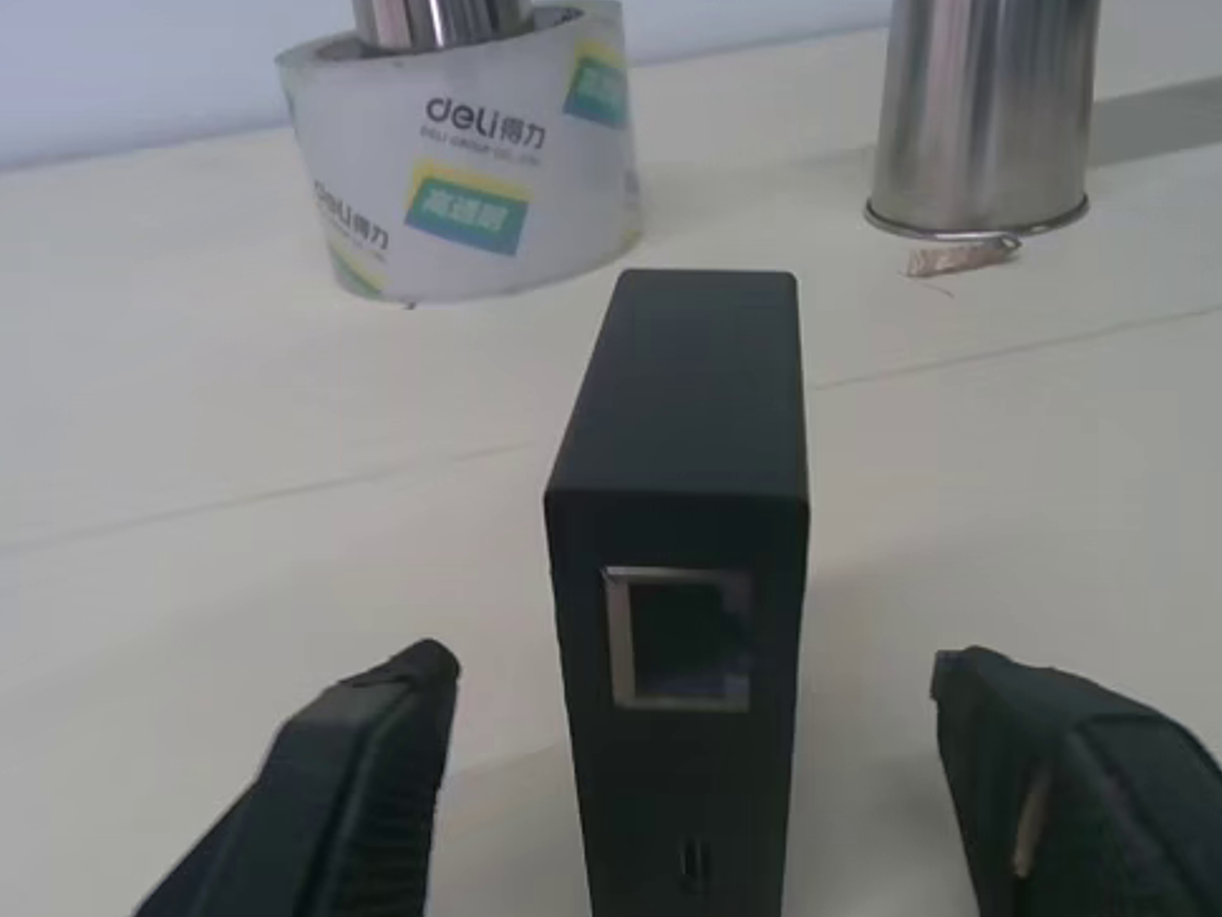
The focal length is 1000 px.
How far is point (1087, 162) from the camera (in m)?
0.306
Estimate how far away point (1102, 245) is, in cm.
25.4
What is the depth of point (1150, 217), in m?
0.265
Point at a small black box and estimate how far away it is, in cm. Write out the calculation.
Location: (679, 497)
Opposite edges: (558, 614), (799, 614)
Size in the image = 799 − 558 = 241 px
Real size ≈ 2.0 cm
Depth = focal length × real size ÷ size in the image = 1000 × 2.0 ÷ 241 = 8.3 cm
